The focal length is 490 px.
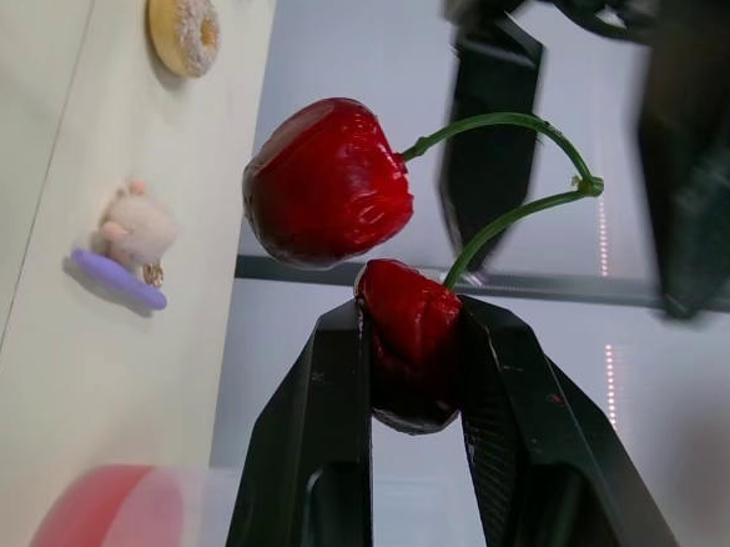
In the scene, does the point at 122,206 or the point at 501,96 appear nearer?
the point at 501,96

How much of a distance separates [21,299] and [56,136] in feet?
0.319

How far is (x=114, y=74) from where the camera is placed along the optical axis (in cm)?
34.0

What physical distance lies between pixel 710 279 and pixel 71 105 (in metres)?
0.339

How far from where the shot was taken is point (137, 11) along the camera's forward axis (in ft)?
1.204

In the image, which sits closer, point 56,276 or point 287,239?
point 287,239

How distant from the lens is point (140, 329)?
0.396 m

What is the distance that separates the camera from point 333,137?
0.281ft

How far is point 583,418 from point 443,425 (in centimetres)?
2.9

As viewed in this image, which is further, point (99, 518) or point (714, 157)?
point (99, 518)

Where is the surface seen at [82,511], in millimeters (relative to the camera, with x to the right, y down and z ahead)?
(-174, 147, 299)

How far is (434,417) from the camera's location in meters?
0.085

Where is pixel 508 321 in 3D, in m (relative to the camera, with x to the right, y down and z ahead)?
(0.024, 0.008, 0.081)

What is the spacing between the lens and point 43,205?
0.912 ft

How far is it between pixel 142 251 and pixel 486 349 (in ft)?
1.091

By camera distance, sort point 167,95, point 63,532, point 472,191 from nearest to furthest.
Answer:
point 472,191 → point 63,532 → point 167,95

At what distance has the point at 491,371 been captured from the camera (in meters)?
0.072

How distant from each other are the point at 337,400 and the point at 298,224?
3.5cm

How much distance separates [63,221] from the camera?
29.6cm

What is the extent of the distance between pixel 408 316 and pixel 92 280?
0.310 m

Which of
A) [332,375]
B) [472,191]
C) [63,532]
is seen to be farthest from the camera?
[63,532]

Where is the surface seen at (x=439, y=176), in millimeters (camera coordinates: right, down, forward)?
(20, -26, 133)

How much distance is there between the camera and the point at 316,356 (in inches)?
2.93
